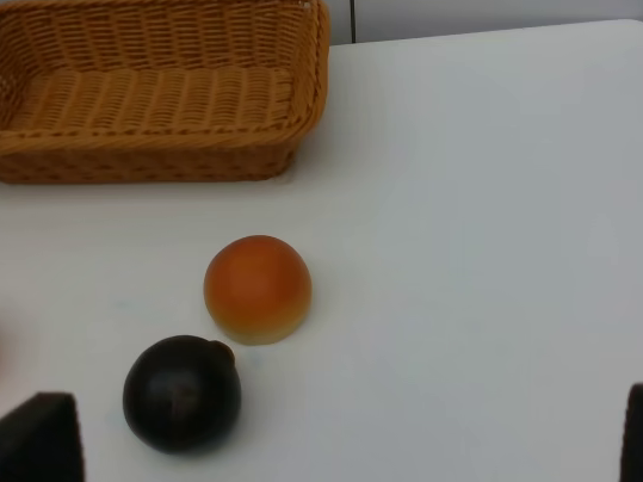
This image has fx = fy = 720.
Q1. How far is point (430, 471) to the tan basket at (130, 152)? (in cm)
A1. approx. 28.7 centimeters

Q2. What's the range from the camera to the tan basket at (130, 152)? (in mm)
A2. approx. 504 millimeters

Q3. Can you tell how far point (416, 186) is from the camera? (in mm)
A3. approx. 538 millimeters

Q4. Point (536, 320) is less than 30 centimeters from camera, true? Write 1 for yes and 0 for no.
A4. 0

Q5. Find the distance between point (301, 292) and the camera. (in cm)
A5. approx. 44.3 centimeters

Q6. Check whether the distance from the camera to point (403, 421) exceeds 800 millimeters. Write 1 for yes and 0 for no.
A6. 0

